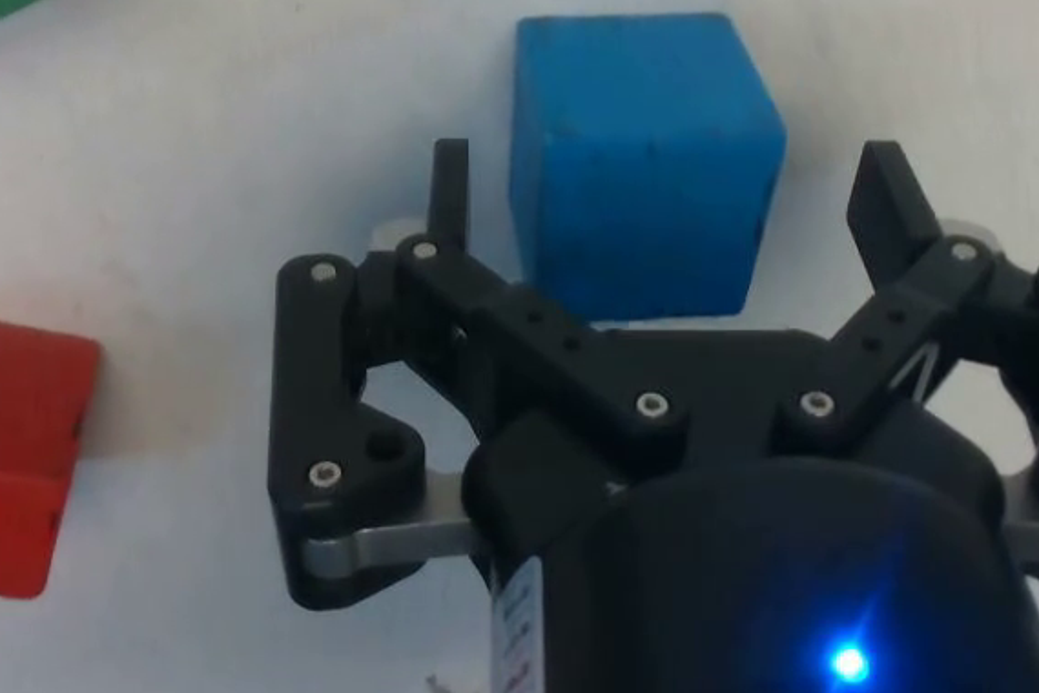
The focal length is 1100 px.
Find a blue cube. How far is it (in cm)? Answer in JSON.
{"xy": [642, 154], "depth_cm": 21.4}
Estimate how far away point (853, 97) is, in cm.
27.5
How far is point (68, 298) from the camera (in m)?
0.28
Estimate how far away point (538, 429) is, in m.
0.15
